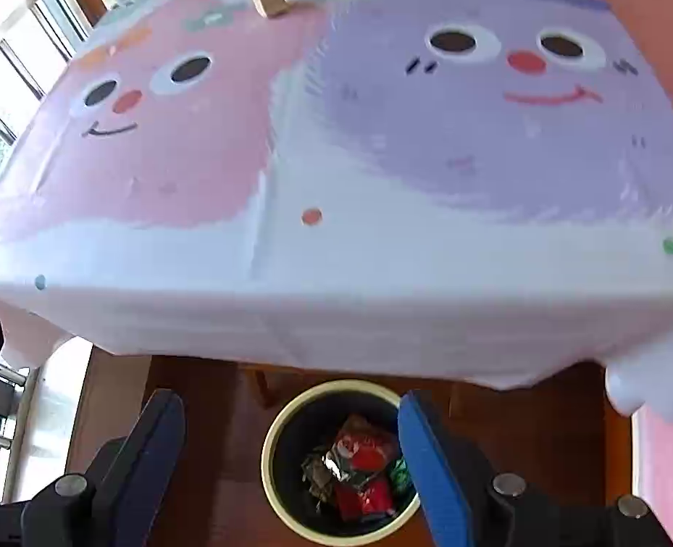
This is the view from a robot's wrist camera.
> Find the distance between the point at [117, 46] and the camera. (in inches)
19.7 in
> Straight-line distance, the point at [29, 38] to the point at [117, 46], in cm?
32.5 cm
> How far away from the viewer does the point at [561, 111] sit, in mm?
311 mm
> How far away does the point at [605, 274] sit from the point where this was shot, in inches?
9.7 in
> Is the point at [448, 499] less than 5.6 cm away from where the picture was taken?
No
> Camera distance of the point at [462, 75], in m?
0.345 m
